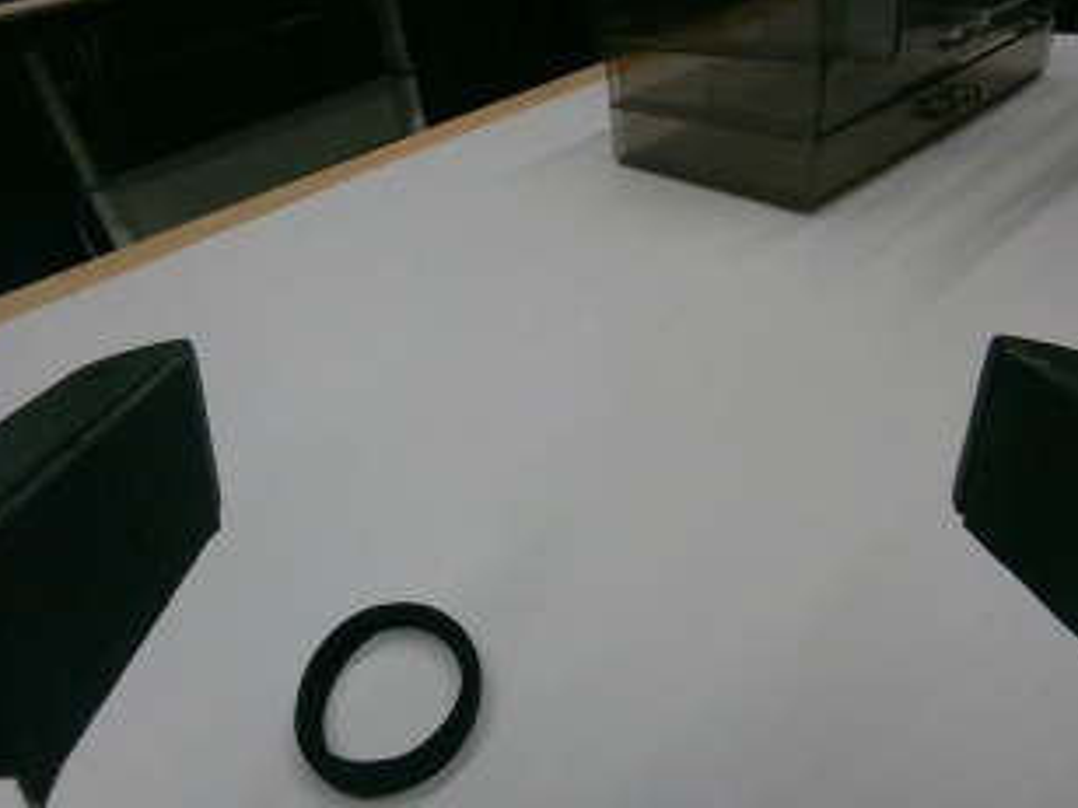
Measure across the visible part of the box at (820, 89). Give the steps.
Real span ~ 23.5 cm
Edge pixels: (610, 89), (1013, 89)
Apparent span = 1013 - 610 = 403 px
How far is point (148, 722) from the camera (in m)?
0.19
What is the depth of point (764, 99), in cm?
34.8
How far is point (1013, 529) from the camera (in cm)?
8.5
